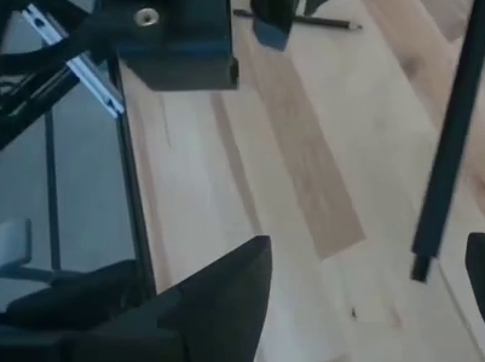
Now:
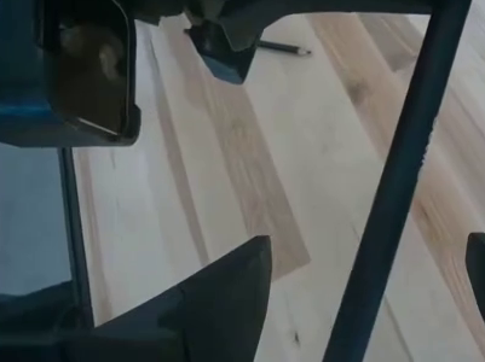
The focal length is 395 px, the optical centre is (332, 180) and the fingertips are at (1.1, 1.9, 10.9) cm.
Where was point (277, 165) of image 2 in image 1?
[330, 143]
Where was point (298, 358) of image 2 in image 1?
[355, 332]
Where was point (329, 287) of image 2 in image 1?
[388, 262]
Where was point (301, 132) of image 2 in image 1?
[354, 108]
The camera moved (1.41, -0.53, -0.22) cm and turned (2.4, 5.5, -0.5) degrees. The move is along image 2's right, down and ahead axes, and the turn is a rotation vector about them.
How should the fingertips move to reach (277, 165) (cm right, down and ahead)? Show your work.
In image 1: (330, 143)
Lens distortion: small
Without the rotation = (330, 143) rotated by (-2.4, -5.5, 0.5) degrees = (292, 159)
Parallax in x = 292 - 277 = 15 px
Pixels from centre = 292 - 332 = -40 px
Depth = (focal length * move right - pixels from centre * move ahead) / parallax = (395 * 1.41 - (-40) * (-0.22)) / 15 = (556.95 - 8.8) / 15 = 548.15 / 15 = 36.5 cm
Right of the camera = (x - centre x) * depth / focal length = (277 - 332) * 36.5 / 395 = -5.1 cm
Down from the camera = (y - centre y) * depth / focal length = (165 - 180) * 36.5 / 395 = -1.4 cm
From the fingertips = (right, down, depth) - fingertips = (-5.1, -1.4, 36.5) - (1.1, 1.9, 10.9) = (-6.2, -3.3, 25.6) cm
Between the fingers? no
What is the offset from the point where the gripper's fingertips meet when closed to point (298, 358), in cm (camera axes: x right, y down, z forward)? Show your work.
In image 1: (355, 332)
Lens distortion: small
Without the rotation = (355, 332) rotated by (-2.4, -5.5, 0.5) degrees = (316, 351)
Parallax in x = 316 - 298 = 18 px
Pixels from centre = 316 - 332 = -16 px
Depth = (focal length * move right - pixels from centre * move ahead) / parallax = (395 * 1.41 - (-16) * (-0.22)) / 18 = (556.95 - 3.52) / 18 = 553.43 / 18 = 30.7 cm
Right of the camera ≈ -2.7 cm
Down from the camera ≈ 14.0 cm
From the fingertips = (right, down, depth) - fingertips = (-2.7, 14.0, 30.7) - (1.1, 1.9, 10.9) = (-3.8, 12.1, 19.8) cm
Between the fingers? no
